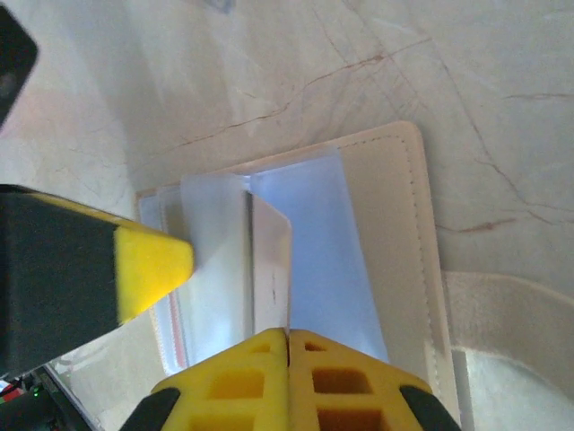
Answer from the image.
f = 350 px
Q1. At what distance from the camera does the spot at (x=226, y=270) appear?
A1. Along the camera's viewing axis, the spot at (x=226, y=270) is 15 cm out.

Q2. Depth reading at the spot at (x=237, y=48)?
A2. Measured from the camera, the spot at (x=237, y=48) is 13 cm away.

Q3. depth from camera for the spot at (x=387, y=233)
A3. In camera coordinates, the spot at (x=387, y=233) has a depth of 11 cm.

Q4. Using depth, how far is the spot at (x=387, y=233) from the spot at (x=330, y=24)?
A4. Measured in 3D, the distance from the spot at (x=387, y=233) to the spot at (x=330, y=24) is 7 cm.

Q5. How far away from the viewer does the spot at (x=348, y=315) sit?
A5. The camera sees the spot at (x=348, y=315) at a depth of 12 cm.

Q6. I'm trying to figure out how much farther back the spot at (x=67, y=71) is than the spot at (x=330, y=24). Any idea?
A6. Along the depth axis, the spot at (x=67, y=71) lies beyond the spot at (x=330, y=24) by 14 cm.

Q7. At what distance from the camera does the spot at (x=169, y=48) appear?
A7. From where the picture was taken, the spot at (x=169, y=48) is about 16 cm away.

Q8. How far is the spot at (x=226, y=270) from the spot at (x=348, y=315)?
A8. The spot at (x=348, y=315) lies at a distance from the spot at (x=226, y=270) of about 6 cm.

